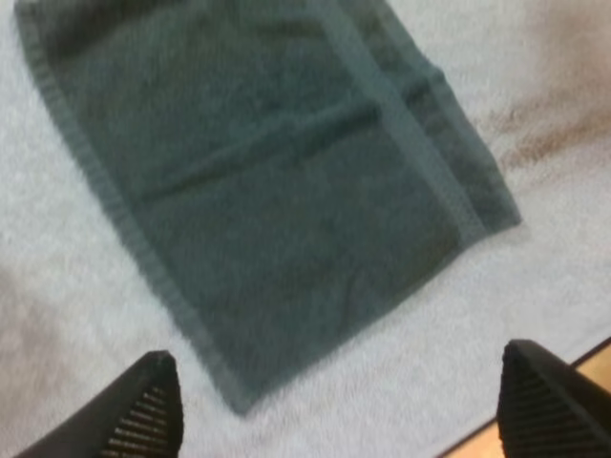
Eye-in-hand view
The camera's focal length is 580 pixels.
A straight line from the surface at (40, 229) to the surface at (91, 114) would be 8 cm long.
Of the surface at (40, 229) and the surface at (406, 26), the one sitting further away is the surface at (406, 26).
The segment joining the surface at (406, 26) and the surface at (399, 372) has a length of 28 cm.
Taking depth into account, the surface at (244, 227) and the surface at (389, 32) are 22 cm apart.
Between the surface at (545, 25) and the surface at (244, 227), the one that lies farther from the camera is the surface at (545, 25).
